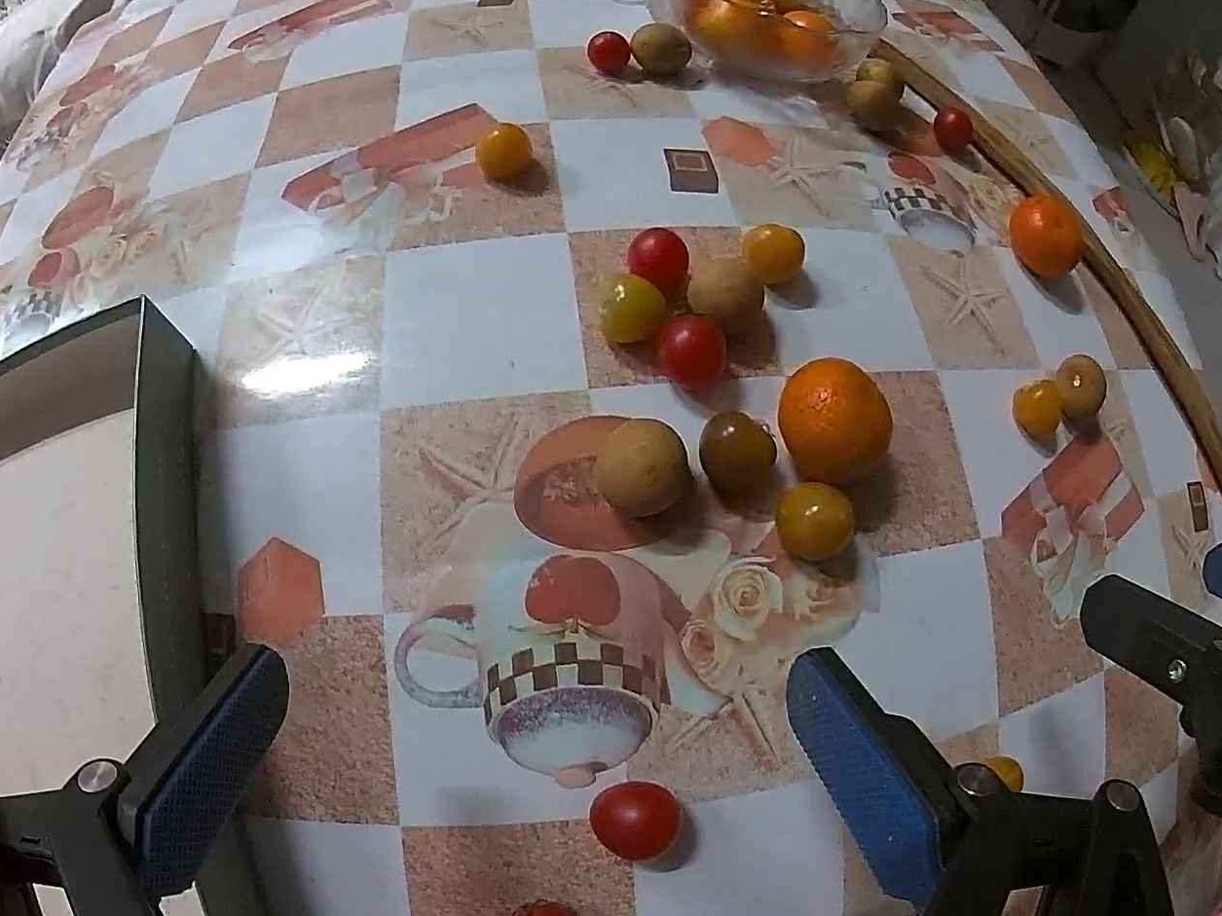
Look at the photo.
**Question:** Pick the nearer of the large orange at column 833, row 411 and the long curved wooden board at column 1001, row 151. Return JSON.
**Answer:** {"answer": "large orange"}

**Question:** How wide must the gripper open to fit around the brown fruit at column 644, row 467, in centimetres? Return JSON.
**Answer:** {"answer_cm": 2.6}

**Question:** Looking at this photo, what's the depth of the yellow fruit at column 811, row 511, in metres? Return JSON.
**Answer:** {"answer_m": 0.156}

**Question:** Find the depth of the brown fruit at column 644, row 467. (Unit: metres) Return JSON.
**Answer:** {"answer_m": 0.157}

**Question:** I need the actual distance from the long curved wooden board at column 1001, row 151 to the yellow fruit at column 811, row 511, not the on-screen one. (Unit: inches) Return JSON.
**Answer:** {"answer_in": 9.9}

